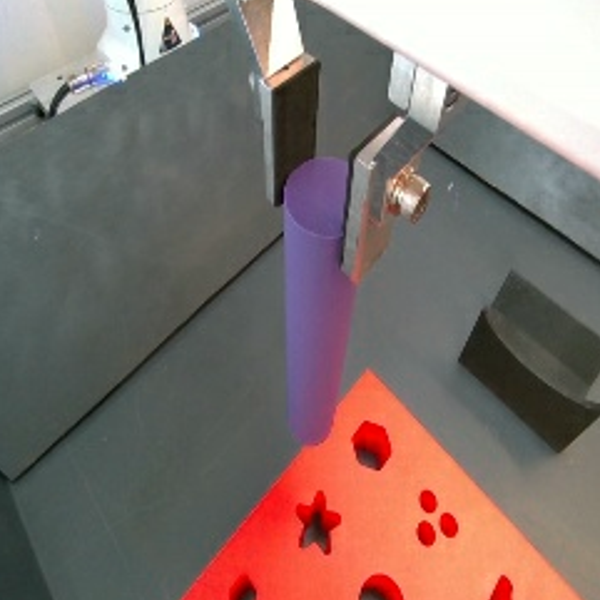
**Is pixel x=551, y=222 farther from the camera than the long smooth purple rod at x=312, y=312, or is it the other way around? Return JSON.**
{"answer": "pixel x=551, y=222"}

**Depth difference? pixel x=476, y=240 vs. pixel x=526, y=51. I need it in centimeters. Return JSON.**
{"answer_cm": 47.3}

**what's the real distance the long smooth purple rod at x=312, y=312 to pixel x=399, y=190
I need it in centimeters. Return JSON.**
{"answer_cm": 6.7}

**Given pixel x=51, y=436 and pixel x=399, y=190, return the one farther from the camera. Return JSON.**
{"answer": "pixel x=51, y=436"}

